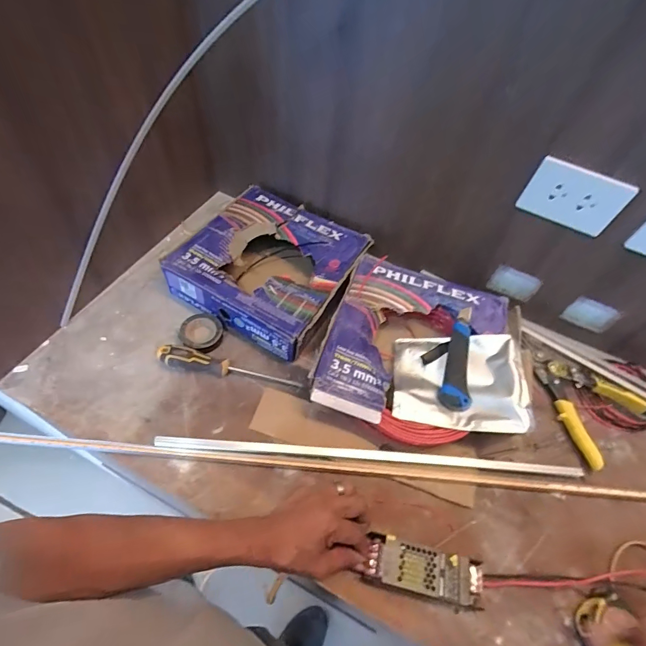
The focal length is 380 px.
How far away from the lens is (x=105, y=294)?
2.121 feet

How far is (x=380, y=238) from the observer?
75.3cm

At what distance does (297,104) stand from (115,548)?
0.66 meters

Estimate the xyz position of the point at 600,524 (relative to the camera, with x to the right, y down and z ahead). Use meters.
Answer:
(0.376, 0.273, 0.513)

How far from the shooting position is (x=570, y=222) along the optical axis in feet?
1.78

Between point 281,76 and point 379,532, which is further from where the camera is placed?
point 281,76

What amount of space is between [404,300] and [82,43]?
21.19 inches

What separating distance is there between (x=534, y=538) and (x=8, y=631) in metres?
0.55

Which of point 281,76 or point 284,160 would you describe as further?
point 284,160

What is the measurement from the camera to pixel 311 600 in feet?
3.76

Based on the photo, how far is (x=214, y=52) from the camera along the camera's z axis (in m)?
0.50

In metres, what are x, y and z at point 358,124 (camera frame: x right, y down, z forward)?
(0.061, -0.339, 0.648)

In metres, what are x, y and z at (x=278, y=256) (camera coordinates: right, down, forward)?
(-0.086, -0.127, 0.725)

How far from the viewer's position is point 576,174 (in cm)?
50.1

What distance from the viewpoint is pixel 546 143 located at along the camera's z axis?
1.625ft

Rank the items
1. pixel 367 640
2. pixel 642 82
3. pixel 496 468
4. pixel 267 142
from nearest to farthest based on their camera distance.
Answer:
1. pixel 642 82
2. pixel 496 468
3. pixel 267 142
4. pixel 367 640

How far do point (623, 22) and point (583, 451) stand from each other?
0.53 meters

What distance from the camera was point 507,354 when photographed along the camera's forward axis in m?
0.56

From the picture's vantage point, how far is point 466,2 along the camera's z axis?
0.49m

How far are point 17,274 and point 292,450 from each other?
0.43 meters

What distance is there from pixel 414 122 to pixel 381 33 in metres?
0.14

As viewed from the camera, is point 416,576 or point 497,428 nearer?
point 416,576

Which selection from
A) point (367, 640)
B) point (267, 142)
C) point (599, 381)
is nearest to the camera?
point (599, 381)
